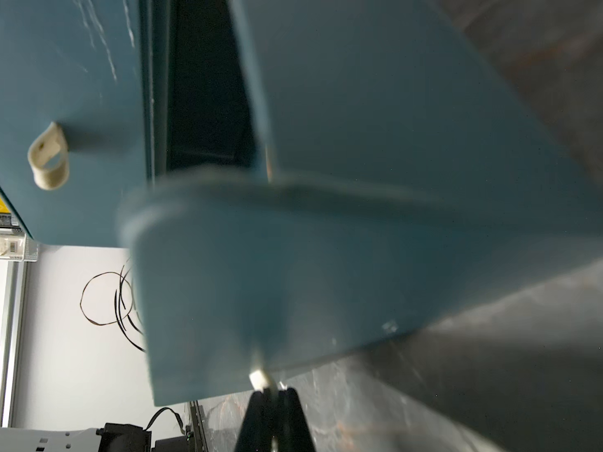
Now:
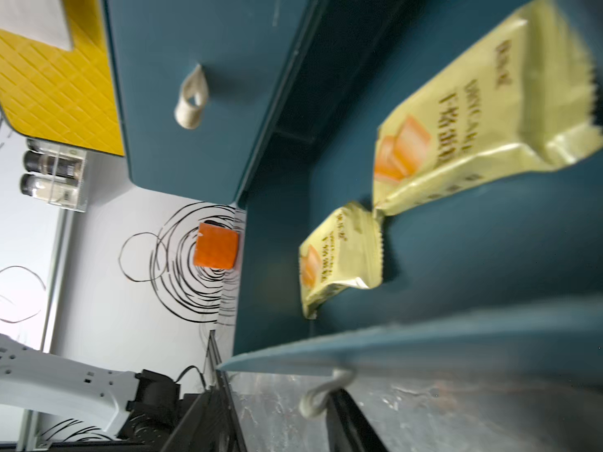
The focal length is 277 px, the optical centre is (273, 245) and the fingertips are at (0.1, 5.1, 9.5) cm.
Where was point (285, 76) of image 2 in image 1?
[151, 122]
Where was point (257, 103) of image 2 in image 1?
[133, 149]
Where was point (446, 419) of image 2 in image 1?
out of view
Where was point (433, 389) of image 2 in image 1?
[336, 429]
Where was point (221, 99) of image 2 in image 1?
[90, 152]
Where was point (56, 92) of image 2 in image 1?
out of view
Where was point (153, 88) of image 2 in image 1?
[9, 150]
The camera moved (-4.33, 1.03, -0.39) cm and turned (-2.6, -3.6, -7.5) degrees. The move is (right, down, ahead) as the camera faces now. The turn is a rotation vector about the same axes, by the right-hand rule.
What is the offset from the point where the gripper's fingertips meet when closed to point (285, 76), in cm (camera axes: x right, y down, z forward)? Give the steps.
In image 1: (151, 122)
Lens distortion: small
Corrected for the turn = (151, 122) rotated by (2.6, 3.6, 7.5) degrees = (186, 96)
Shift in x = 186 - 285 = -99 px
Pixels from centre = 186 - 273 = -87 px
Depth = (focal length * move right - pixels from centre * move ahead) / shift = (277 * (-4.33) - (-87) * (-0.39)) / (-99) = (-1199.41 - 33.93) / (-99) = -1233.34 / (-99) = 12.5 cm
Right of the camera ~ 0.5 cm
Down from the camera ~ -7.2 cm
Offset = (right, down, depth) - fingertips = (0.5, -7.2, 12.5) - (0.1, 5.1, 9.5) = (0.4, -12.3, 3.0) cm
If I closed now, would that point be between the fingertips? no
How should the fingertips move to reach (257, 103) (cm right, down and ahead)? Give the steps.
In image 1: (133, 149)
Lens distortion: small
Corrected for the turn = (133, 149) rotated by (2.6, 3.6, 7.5) degrees = (166, 121)
Shift in x = 166 - 257 = -91 px
Pixels from centre = 166 - 273 = -107 px
Depth = (focal length * move right - pixels from centre * move ahead) / shift = (277 * (-4.33) - (-107) * (-0.39)) / (-91) = (-1199.41 - 41.73) / (-91) = -1241.14 / (-91) = 13.6 cm
Right of the camera ~ -0.8 cm
Down from the camera ~ -6.6 cm
Offset = (right, down, depth) - fingertips = (-0.8, -6.6, 13.6) - (0.1, 5.1, 9.5) = (-0.9, -11.7, 4.1) cm
If I closed now, would that point be between the fingertips? no
